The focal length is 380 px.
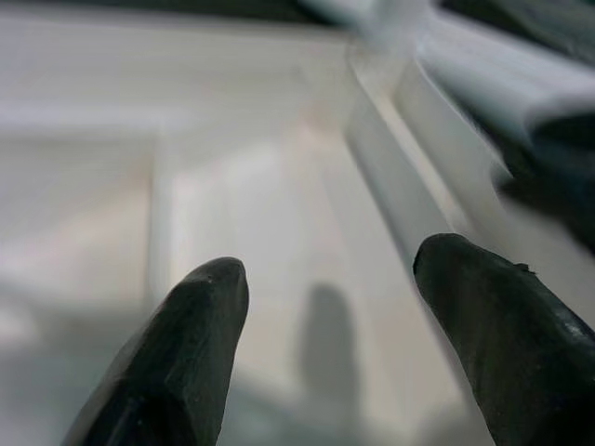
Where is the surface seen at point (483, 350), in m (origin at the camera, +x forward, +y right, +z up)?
(0.073, 0.035, -0.025)

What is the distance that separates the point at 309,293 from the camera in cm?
14.6

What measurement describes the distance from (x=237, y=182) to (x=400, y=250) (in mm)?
82

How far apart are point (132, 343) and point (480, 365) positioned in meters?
0.065

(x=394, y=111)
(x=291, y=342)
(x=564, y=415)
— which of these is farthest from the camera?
(x=394, y=111)

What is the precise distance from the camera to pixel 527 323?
0.063 meters

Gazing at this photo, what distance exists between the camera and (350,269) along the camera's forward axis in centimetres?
15.8

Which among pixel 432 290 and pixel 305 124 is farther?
pixel 305 124

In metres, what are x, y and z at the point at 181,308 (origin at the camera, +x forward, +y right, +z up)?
(0.070, -0.022, -0.016)

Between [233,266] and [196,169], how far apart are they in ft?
0.320

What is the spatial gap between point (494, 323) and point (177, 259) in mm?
117

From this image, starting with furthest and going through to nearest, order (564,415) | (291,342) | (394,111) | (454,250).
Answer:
(394,111) → (291,342) → (454,250) → (564,415)

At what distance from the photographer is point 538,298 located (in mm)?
66

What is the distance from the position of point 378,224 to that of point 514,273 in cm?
10.6

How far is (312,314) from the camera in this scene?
0.140m

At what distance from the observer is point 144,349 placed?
0.061 metres

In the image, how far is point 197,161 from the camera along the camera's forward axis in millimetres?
182

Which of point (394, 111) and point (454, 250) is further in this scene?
point (394, 111)

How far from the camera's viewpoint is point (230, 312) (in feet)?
0.277

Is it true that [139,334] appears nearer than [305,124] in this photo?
Yes

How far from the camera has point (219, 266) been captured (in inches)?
3.64

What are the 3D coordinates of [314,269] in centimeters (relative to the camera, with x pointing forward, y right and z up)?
(15.5, 0.5, -1.9)

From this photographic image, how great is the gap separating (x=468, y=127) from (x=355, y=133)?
0.202ft
